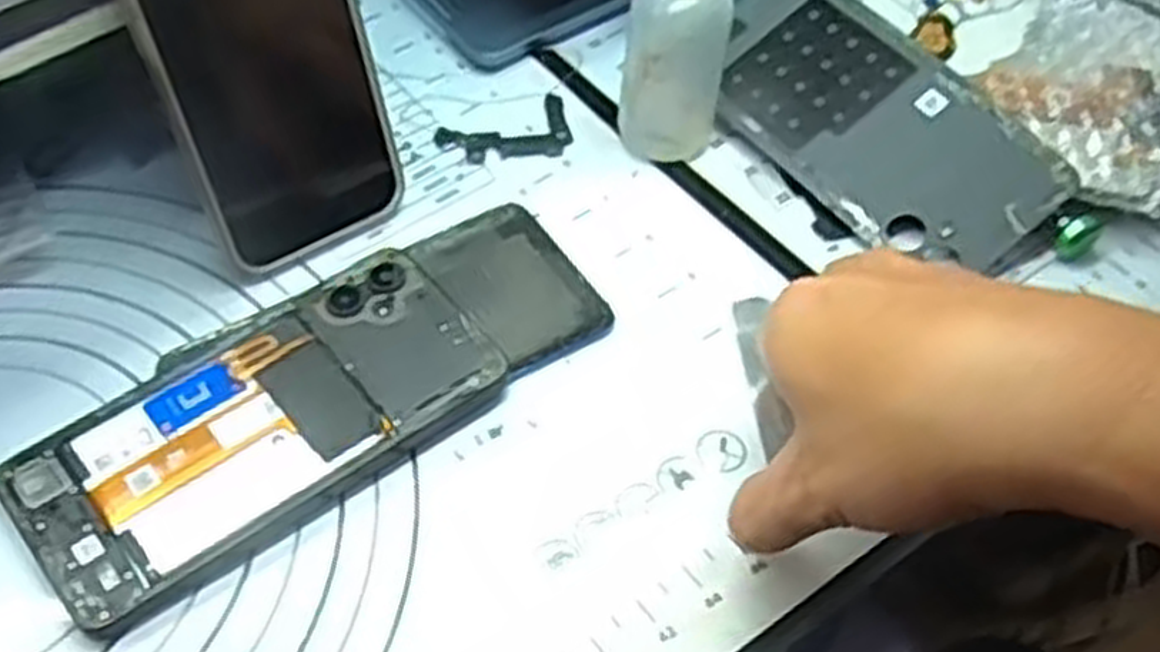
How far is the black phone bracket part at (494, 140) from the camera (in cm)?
46.8
